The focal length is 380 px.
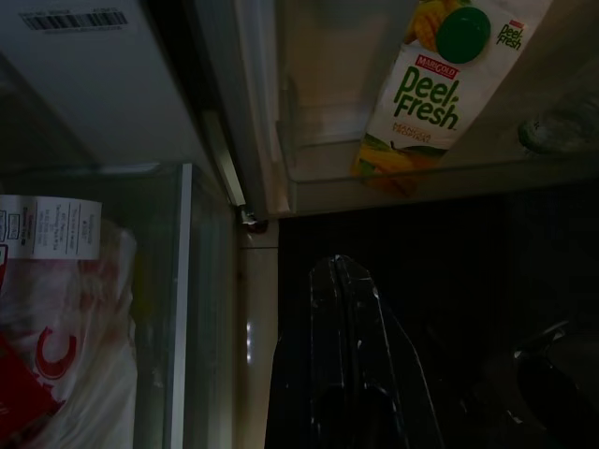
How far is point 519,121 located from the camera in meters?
0.374

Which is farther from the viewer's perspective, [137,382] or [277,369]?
[137,382]

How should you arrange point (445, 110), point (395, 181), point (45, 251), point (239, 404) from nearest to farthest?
point (445, 110) → point (45, 251) → point (395, 181) → point (239, 404)

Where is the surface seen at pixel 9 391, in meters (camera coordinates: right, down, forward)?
(-0.219, 0.124, 0.282)

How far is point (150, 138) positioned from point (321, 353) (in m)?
0.356

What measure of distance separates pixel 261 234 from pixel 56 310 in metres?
0.431

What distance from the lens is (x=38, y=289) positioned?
309 millimetres

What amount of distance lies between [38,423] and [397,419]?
339 millimetres

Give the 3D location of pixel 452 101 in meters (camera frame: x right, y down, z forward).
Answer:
(0.101, -0.083, 0.256)

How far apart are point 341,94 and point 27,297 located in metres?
0.336

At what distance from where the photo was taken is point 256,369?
656 millimetres

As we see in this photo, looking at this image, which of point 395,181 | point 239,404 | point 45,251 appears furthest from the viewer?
point 239,404

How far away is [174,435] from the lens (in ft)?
1.159

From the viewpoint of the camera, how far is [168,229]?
40.7 centimetres

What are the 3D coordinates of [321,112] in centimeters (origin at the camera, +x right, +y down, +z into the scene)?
(2.0, -12.0, 40.5)

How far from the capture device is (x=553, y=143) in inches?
14.13

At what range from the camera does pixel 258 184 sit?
0.468 meters

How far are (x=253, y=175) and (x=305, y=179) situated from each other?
0.078 meters

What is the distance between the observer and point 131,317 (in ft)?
1.218

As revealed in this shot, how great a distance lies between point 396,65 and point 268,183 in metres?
0.237

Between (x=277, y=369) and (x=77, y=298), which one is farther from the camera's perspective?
(x=77, y=298)

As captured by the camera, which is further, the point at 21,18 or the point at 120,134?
the point at 120,134

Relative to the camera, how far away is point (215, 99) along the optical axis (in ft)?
1.059
